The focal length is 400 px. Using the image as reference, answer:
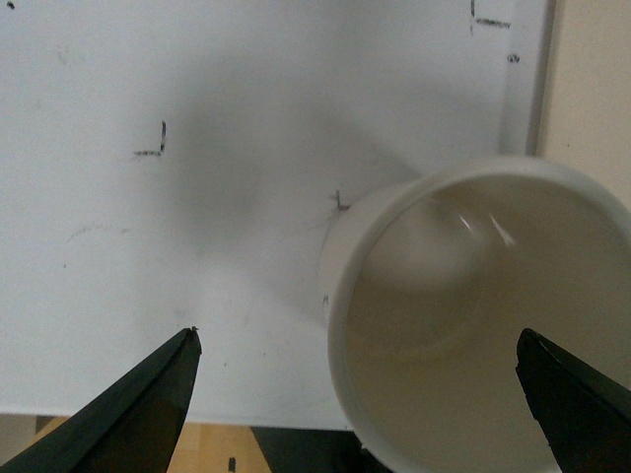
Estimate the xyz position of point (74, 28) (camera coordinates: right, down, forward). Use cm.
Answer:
(-10.5, -9.4, 17.0)

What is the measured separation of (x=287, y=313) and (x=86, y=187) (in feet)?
0.35

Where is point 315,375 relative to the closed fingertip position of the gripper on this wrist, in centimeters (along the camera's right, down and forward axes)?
(-0.9, 4.3, 8.7)

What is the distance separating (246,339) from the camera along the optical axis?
0.19 meters

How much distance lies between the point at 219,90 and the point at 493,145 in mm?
132

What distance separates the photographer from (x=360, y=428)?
96 millimetres

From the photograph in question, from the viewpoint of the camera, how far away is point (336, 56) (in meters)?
0.18

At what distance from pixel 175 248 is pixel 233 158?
0.05 meters

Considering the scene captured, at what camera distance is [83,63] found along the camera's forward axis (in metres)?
0.17

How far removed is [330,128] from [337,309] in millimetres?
113

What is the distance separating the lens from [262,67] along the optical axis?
0.585 ft

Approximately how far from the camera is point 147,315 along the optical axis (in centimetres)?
18.1

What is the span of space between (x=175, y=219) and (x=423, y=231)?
0.12 meters

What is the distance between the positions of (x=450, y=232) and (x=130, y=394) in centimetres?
15.5

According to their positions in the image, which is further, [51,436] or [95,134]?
[95,134]

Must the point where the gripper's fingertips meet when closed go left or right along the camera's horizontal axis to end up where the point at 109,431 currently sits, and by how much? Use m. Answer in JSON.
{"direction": "left", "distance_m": 0.043}

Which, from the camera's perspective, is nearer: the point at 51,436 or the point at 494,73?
the point at 51,436

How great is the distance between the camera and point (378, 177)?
186 millimetres

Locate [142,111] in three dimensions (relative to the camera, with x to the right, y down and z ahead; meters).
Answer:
(-0.077, -0.058, 0.175)

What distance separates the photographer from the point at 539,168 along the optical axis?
98 mm

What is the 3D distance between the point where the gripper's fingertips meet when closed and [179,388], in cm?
4.3

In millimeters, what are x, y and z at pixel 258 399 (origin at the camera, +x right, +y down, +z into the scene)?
(-27, 75, 188)

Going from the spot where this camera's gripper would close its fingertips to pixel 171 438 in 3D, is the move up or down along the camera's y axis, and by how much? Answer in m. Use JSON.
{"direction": "down", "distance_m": 0.021}

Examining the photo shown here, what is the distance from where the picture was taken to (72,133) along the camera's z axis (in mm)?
173
